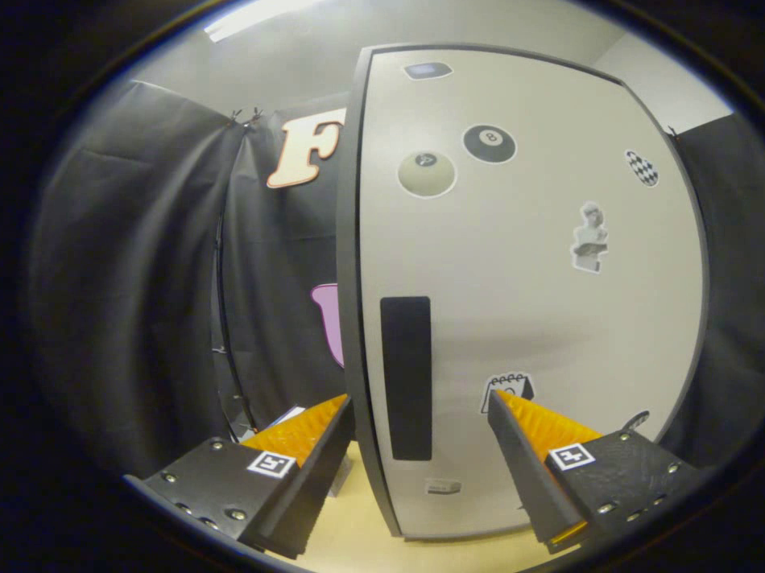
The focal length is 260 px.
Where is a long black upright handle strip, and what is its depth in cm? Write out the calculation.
Location: (407, 378)
Edges: (384, 379), (432, 378)
Span in the image = sqrt((432 - 384)^2 + (379 - 378)^2) = 48 px
Physical span ≈ 3.5 cm
Distance from the camera = focal length * physical span / span in the image = 260 * 3.5 / 48 = 19.0 cm
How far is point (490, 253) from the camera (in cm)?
17.9
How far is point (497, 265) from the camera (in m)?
0.180
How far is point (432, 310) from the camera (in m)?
0.183
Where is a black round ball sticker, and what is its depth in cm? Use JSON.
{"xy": [489, 144], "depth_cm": 17.4}
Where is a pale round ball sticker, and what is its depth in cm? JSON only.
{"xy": [427, 174], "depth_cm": 17.7}
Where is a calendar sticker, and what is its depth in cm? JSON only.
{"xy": [510, 385], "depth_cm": 18.4}
